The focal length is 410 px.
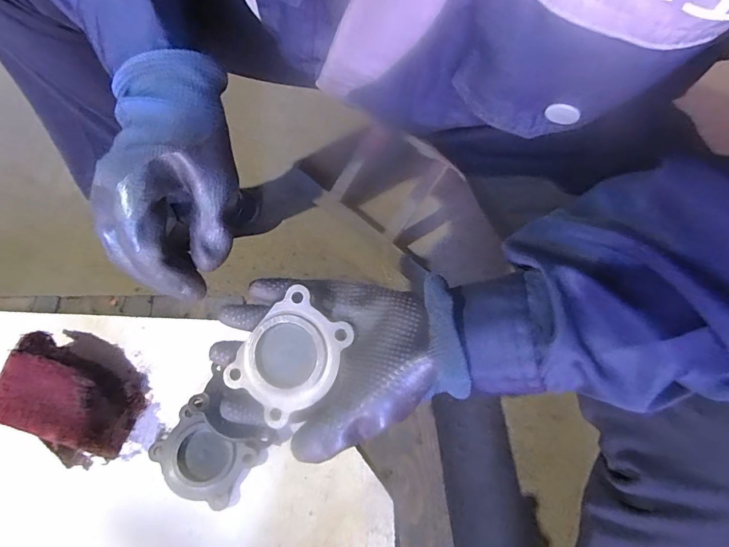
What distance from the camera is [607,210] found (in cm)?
26.5

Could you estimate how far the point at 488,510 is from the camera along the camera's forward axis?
0.504 metres

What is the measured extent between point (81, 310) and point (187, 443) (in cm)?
18.8

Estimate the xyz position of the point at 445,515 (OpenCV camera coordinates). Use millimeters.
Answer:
(70, 216, 378)

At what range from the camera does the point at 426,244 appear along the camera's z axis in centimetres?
66.0

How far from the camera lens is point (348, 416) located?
248 millimetres

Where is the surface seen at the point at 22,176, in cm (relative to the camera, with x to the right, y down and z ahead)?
(-55.5, -15.7, 62.0)

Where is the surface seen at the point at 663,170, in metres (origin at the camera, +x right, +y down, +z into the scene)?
(0.160, -0.055, 0.242)

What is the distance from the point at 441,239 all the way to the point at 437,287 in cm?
41.8

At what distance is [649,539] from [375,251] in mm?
452

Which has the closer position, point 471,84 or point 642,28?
point 642,28

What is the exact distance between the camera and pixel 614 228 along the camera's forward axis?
26.1cm

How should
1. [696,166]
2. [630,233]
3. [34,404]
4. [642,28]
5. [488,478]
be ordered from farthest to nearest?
[488,478]
[34,404]
[630,233]
[696,166]
[642,28]

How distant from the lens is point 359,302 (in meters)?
0.284

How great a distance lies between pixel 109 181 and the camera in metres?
0.217

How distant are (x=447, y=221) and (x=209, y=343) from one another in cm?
42.4

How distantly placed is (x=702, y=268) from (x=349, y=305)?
19.0cm

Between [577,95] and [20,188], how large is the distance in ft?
2.528

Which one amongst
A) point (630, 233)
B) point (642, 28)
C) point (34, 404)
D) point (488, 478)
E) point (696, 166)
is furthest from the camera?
point (488, 478)

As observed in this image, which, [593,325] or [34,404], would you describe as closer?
[593,325]

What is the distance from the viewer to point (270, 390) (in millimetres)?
275

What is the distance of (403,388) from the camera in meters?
0.246

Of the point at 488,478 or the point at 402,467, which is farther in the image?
the point at 488,478
